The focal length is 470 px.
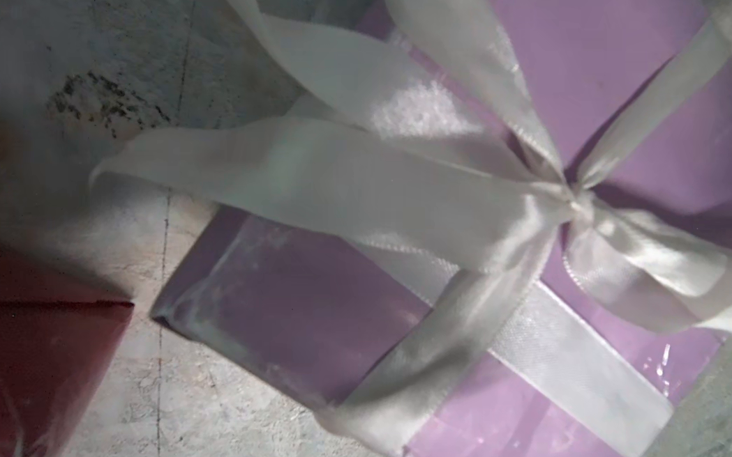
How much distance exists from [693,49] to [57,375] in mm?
170

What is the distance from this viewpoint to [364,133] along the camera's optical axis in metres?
0.099

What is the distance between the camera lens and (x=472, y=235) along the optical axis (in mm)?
105

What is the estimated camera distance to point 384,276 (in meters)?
0.107

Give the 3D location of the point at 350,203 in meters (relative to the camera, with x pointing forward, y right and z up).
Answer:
(0.101, -0.003, 0.005)

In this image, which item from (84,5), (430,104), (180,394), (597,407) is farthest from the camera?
(180,394)

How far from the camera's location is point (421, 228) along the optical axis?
10.4cm

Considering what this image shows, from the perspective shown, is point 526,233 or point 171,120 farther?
point 171,120

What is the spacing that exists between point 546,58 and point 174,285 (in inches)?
3.69

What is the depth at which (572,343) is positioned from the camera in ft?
0.400

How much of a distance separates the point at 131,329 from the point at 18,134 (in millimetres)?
68

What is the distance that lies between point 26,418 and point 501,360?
4.16 inches

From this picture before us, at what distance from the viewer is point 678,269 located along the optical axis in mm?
112

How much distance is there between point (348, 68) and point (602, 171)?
0.213 ft

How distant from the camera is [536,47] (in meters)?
0.100

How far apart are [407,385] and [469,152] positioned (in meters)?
0.055

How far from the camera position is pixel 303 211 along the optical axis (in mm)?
100

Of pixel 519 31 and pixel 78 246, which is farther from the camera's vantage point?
pixel 78 246

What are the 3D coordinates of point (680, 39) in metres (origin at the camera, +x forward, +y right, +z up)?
(0.106, 0.076, 0.043)

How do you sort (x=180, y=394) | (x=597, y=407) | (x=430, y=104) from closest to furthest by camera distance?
(x=430, y=104) → (x=597, y=407) → (x=180, y=394)

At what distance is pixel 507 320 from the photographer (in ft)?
0.380

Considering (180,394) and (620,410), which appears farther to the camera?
(180,394)

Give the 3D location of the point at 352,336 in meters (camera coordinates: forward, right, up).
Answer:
(0.110, -0.003, -0.024)
